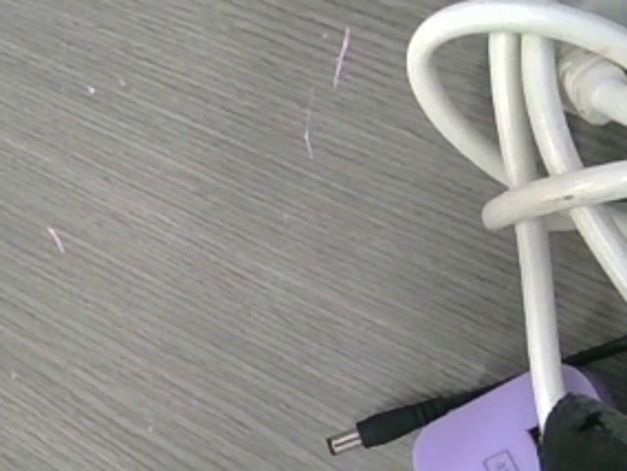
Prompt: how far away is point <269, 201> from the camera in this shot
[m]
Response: 0.288 m

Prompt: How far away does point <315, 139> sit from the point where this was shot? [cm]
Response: 28.2 cm

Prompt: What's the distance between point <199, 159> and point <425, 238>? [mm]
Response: 76 mm

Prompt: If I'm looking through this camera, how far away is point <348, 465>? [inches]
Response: 11.1 in

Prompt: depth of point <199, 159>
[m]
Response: 0.296 m

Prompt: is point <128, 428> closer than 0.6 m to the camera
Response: Yep

